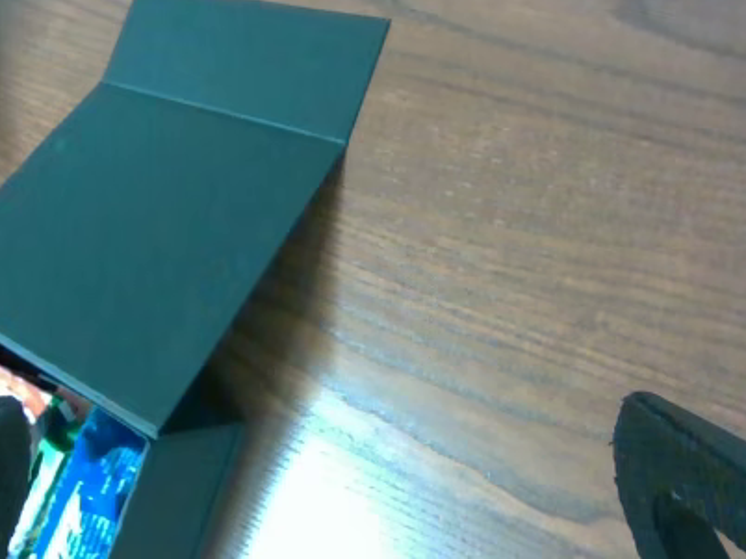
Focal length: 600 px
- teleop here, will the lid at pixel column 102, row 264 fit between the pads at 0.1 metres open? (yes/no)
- No
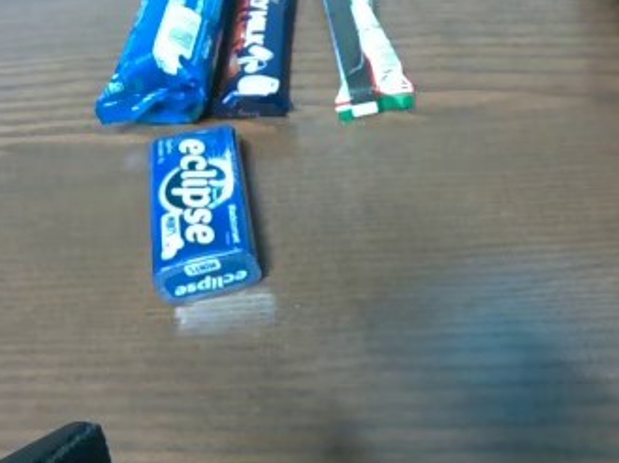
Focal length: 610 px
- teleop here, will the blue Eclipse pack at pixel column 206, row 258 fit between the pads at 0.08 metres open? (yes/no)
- Yes
